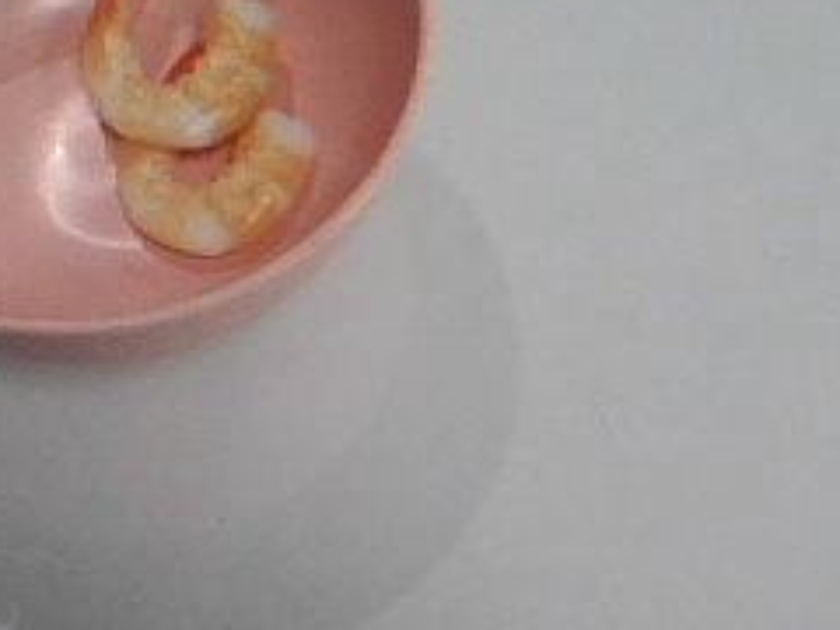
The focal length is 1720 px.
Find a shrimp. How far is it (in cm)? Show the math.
Position in the image: (204, 218)
Edge pixels: (127, 211), (311, 165)
Span in pixels = sqrt((311 - 127)^2 + (211 - 165)^2) = 190 px
Real span ≈ 4.0 cm
Distance from the camera = focal length * real span / span in pixels = 1720 * 4.0 / 190 = 36.2 cm
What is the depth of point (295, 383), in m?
0.365
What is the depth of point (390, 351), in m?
0.368
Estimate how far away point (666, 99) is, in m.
0.395
